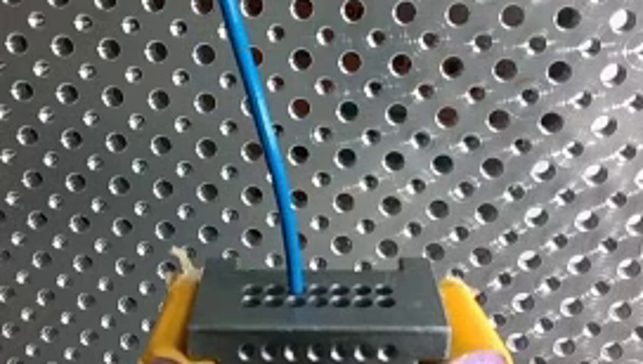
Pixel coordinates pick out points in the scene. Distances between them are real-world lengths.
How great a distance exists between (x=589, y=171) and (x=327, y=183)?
0.353 feet

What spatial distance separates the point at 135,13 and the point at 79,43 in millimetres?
29

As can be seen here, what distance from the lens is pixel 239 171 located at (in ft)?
1.010

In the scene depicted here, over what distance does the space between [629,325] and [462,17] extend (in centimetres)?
15.2

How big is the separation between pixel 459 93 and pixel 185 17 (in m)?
0.114

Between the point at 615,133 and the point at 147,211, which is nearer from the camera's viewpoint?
the point at 615,133

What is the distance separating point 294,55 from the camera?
11.45 inches

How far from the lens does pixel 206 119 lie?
30.1cm

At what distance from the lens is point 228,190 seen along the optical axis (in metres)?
0.311

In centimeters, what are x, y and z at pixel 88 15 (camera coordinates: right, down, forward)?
(-9.5, -6.8, 29.2)

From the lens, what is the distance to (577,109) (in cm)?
28.3

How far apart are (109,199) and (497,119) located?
173mm

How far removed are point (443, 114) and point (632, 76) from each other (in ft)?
0.236

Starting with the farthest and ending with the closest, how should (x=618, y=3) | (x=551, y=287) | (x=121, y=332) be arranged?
(x=121, y=332) > (x=551, y=287) > (x=618, y=3)

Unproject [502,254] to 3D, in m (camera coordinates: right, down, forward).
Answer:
(0.078, 0.031, 0.306)

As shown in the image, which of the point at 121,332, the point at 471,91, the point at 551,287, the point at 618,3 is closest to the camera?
the point at 618,3

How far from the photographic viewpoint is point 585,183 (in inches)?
11.50

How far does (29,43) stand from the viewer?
0.982 feet

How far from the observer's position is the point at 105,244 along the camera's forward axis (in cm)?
33.1

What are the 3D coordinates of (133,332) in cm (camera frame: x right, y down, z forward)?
(-9.1, 7.3, 34.1)

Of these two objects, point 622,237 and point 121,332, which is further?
point 121,332

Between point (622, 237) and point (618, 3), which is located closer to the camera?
point (618, 3)

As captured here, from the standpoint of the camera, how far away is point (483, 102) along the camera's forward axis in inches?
11.26
